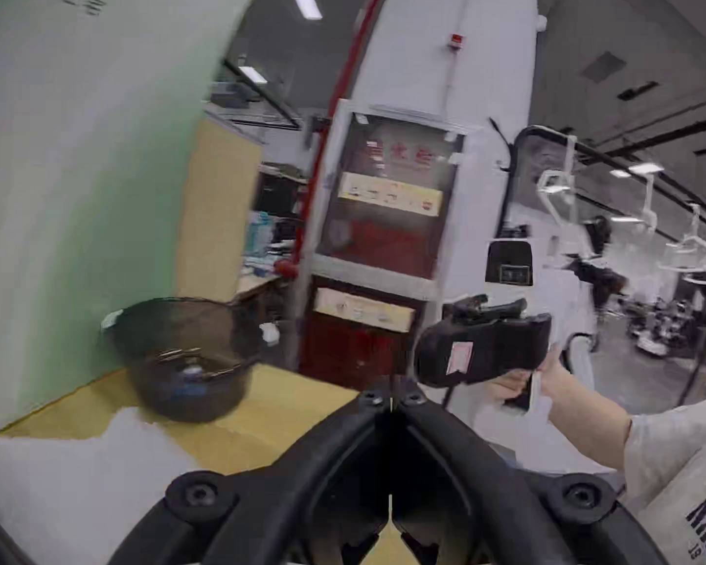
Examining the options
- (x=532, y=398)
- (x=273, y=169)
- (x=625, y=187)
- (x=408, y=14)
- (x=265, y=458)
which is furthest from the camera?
(x=625, y=187)

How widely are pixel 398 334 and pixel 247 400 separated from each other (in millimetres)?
846

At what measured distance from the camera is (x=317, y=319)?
136.7cm

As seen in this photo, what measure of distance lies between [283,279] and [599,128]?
629.5 cm

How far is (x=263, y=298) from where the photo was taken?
1.591 metres

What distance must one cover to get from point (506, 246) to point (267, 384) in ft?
2.179

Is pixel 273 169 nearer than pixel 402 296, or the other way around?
pixel 402 296

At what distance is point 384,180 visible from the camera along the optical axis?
118.7 centimetres

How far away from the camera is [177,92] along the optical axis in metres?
0.502

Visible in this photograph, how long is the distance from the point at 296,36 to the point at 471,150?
228.51 inches

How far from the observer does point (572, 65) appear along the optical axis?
96.78 inches

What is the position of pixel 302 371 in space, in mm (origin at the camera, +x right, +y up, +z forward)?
(-278, -476, 1445)

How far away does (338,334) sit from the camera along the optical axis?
136.8cm

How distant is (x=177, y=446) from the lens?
409 millimetres

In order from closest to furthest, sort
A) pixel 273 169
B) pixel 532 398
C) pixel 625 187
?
1. pixel 532 398
2. pixel 273 169
3. pixel 625 187

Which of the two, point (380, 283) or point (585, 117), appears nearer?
point (380, 283)

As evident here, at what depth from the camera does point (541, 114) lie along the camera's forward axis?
3920mm

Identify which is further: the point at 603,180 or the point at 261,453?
the point at 603,180

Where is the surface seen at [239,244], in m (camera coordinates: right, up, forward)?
(-0.463, 0.144, 1.070)

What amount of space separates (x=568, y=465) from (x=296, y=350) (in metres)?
1.488

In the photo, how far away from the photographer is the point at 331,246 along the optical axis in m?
1.285

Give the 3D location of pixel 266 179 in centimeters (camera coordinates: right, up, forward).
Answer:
(-92.8, 105.5, 273.0)

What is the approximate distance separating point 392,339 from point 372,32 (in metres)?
1.808
